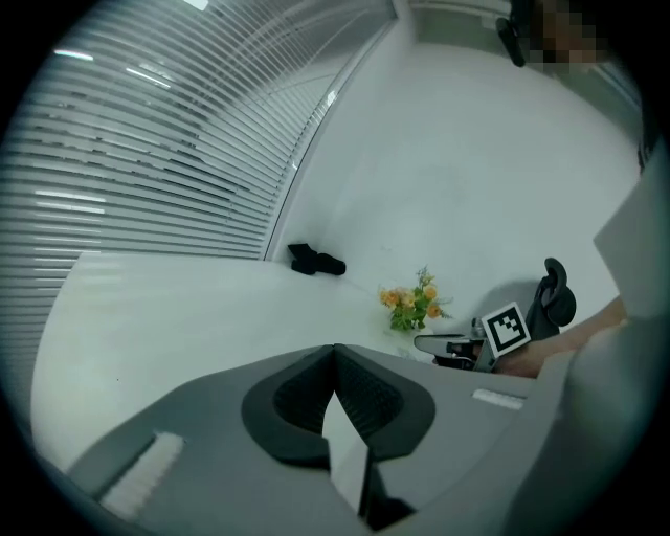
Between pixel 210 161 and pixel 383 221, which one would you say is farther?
pixel 383 221

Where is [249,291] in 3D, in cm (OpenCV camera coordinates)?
(-18.1, 5.1, 31.2)

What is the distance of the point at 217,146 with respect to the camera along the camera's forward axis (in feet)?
0.869

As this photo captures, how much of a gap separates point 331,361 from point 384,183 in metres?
0.730

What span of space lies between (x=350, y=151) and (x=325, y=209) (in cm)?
29.8

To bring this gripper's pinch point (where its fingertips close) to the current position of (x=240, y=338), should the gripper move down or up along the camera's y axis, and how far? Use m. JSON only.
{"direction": "down", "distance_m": 0.045}

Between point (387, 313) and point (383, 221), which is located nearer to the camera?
point (387, 313)

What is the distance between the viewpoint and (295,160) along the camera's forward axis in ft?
1.512

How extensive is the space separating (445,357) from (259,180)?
0.610 metres

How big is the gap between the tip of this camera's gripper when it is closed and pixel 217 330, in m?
0.188

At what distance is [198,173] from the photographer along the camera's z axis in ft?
0.864

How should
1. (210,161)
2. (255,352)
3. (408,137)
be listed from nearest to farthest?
(255,352) < (210,161) < (408,137)

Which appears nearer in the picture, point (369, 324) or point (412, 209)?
point (369, 324)

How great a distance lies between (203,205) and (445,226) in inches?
30.86

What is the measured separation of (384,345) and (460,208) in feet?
1.909

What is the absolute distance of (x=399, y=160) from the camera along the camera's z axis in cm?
60.2

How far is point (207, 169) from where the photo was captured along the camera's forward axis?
276mm

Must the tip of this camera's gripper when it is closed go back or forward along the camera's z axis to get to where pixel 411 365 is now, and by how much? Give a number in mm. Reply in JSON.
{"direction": "back", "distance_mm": 41}

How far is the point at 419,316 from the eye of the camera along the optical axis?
412 mm

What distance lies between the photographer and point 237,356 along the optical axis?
16.2cm

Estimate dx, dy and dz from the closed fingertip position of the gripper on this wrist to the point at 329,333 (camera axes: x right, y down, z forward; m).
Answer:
(-0.019, 0.073, 0.181)

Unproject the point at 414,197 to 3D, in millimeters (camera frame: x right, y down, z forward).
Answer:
(328, -293, 584)

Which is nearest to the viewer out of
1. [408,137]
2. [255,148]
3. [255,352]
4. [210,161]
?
[255,352]

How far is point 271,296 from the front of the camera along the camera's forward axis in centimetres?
33.3

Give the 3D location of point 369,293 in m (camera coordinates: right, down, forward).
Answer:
(0.147, 0.111, 0.664)

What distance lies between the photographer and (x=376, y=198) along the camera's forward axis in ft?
2.162

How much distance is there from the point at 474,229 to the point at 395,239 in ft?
1.048
